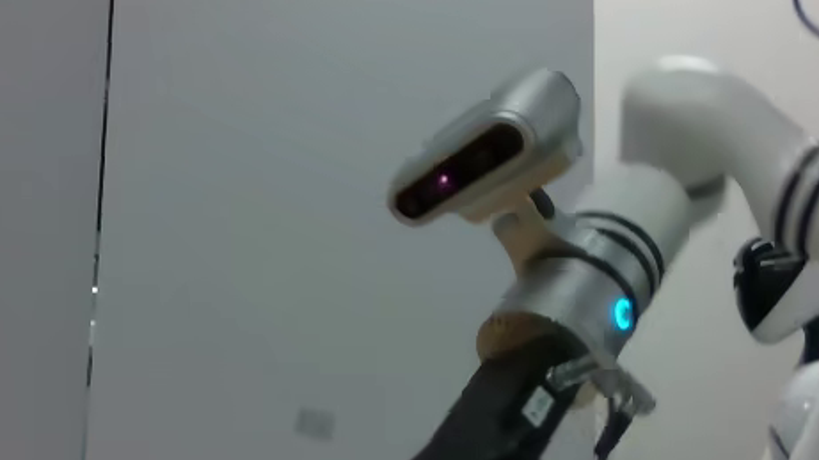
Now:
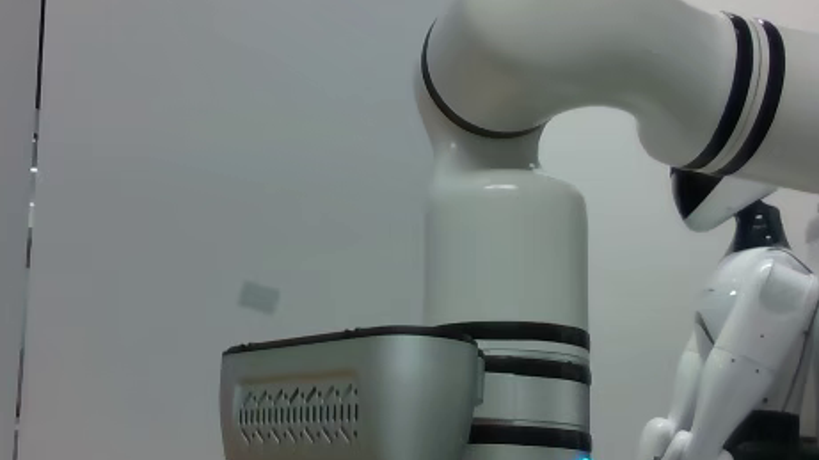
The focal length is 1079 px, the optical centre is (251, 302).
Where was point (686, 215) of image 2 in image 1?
[752, 328]
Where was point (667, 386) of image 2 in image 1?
out of view
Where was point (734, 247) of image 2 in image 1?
[804, 360]
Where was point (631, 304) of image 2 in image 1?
[700, 415]
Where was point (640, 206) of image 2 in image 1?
[704, 315]
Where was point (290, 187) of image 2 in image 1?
[345, 311]
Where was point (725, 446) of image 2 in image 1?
out of view
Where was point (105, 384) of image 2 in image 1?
out of view
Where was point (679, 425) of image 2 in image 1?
out of view
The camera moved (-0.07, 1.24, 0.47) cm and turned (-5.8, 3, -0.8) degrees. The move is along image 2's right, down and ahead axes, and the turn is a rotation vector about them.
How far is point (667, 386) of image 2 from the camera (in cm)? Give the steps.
Same point in image 1: out of view, so can't triangulate
Depth by eye ~ 236.9 cm
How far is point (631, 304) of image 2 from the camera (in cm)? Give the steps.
Same point in image 1: (700, 415)
Lens distortion: small
Without the rotation = (700, 415) rotated by (5.8, -3, 0.8) degrees = (632, 310)
Shift in y = 310 - 304 = 6 px, too small to triangulate
Depth by eye ~ 239.7 cm
